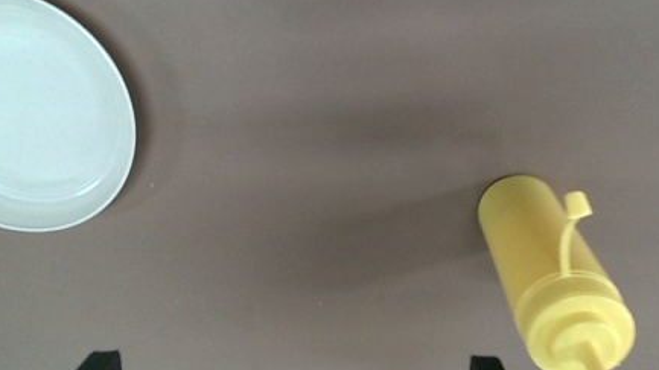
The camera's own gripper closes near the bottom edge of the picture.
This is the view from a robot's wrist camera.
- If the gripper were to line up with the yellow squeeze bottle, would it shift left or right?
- right
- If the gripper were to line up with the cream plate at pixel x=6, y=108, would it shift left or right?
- left
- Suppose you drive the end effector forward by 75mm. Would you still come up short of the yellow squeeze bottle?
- yep
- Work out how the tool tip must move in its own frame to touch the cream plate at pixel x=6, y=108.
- left 253mm, then up 59mm, then forward 315mm
